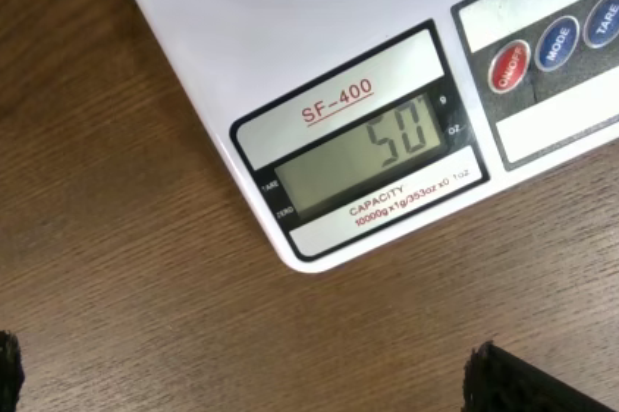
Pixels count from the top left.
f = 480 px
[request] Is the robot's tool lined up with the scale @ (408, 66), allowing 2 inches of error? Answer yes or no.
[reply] No.
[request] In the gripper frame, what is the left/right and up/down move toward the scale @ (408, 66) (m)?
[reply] 0.05 metres to the right, 0.05 metres up.
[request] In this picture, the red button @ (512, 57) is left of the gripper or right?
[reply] Right.
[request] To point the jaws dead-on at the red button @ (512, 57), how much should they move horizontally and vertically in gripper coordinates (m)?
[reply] 0.08 metres to the right, 0.05 metres up.
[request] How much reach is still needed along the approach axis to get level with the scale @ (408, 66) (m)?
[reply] 0.07 metres.
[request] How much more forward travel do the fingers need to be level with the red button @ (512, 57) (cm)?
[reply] 7 centimetres.
